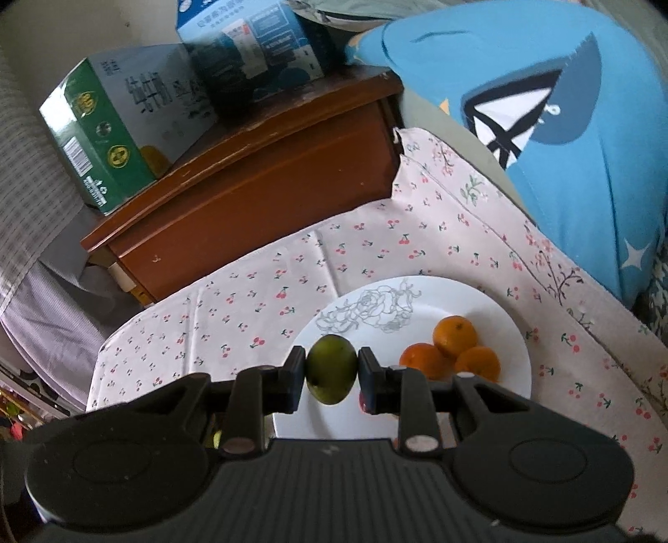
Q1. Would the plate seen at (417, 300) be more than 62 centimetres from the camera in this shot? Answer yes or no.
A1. No

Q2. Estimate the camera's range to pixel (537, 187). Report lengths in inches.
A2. It's roughly 6.1 inches from the lens.

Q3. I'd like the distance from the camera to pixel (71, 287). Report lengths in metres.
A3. Around 0.494 metres.

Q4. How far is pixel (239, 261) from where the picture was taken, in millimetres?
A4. It's about 441 millimetres away.

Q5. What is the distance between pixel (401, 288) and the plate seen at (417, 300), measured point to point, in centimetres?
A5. Roughly 2.1 centimetres.

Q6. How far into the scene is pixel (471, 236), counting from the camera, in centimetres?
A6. Estimated at 28.1 centimetres.

